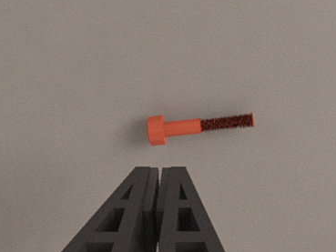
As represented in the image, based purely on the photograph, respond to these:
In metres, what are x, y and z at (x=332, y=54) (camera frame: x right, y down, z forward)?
(0.060, -0.026, 0.147)

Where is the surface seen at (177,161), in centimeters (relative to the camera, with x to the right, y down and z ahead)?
(0.4, 1.4, 17.0)

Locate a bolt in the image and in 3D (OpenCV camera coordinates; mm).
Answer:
(191, 127), at (9, 0, 153)

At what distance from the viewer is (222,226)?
182 millimetres

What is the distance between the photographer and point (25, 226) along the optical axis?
0.188 m

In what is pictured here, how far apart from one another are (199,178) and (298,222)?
49 mm

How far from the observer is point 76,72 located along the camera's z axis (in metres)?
0.156

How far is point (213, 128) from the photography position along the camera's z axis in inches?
6.07

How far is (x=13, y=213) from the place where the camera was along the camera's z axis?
18.5 cm

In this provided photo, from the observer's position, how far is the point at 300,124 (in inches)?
6.28

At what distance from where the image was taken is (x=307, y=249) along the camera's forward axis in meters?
0.185

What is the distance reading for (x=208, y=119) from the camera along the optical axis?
0.154m

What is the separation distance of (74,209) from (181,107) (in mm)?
66
